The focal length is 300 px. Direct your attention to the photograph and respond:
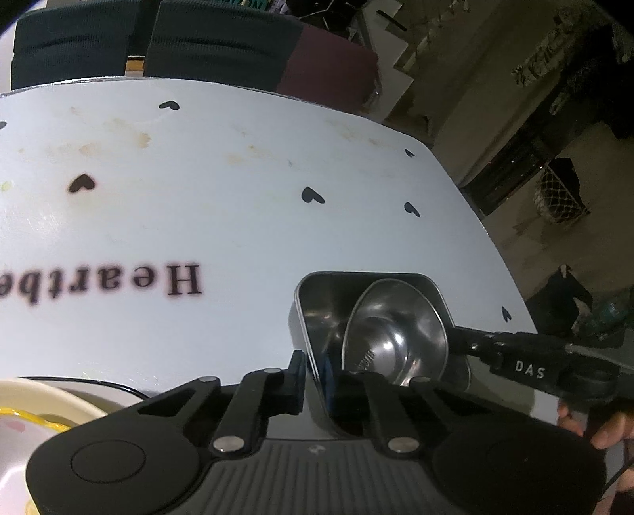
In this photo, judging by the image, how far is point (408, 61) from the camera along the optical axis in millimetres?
1523

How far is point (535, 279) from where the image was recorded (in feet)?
5.432

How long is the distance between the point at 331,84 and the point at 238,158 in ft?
5.180

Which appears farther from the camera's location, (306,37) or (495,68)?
(495,68)

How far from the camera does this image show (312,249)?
25.6cm

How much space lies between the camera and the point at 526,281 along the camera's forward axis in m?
1.722

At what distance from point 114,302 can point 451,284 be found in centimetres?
33.7

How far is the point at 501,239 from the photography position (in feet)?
6.192

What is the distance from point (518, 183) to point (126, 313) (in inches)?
99.00

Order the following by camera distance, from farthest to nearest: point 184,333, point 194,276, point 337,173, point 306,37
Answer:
point 306,37 > point 337,173 > point 194,276 > point 184,333

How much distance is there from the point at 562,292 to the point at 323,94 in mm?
1763

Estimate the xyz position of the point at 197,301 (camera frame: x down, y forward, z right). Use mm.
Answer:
(7, 188, -80)

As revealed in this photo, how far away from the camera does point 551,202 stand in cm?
114.3

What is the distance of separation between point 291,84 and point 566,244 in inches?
77.42

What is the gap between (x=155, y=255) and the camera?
0.618 feet

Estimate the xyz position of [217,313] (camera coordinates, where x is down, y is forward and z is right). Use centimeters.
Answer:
(1.6, 19.1, -6.6)

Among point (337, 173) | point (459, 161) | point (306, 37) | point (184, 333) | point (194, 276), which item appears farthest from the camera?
point (459, 161)

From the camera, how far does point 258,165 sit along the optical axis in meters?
0.279

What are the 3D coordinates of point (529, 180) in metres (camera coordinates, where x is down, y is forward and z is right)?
(-0.815, 1.678, 1.592)

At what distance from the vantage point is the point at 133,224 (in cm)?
19.0

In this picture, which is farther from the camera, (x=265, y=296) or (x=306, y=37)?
(x=306, y=37)

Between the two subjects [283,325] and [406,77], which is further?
[406,77]

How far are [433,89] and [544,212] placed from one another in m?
1.615
